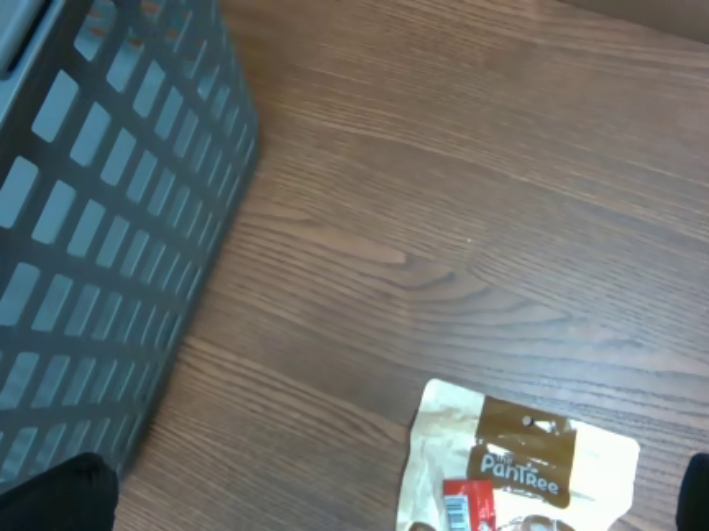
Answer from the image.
How far ahead, along the approach direction, is the grey lattice basket at (36, 277) from the gripper fingers? Answer in mm. Just the number.
Answer: 127
what sideways move puts the gripper in line with the grey lattice basket at (36, 277)? Answer in mm. Just the number. Count right as positive.
Answer: -143
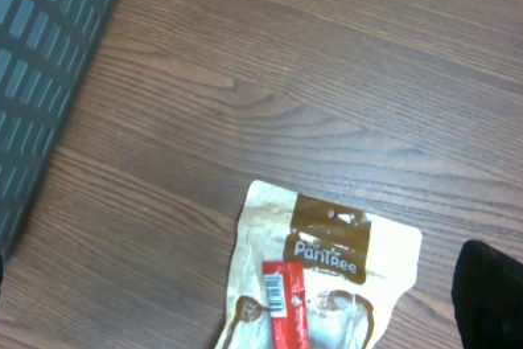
How far ahead, along the approach direction, is the snack bag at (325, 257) from the gripper fingers? Answer in mm. Just the number.
Answer: 202
what sideways move puts the gripper in line with the barcode? Answer in mm. Just the number. Positive means right.
Answer: 46
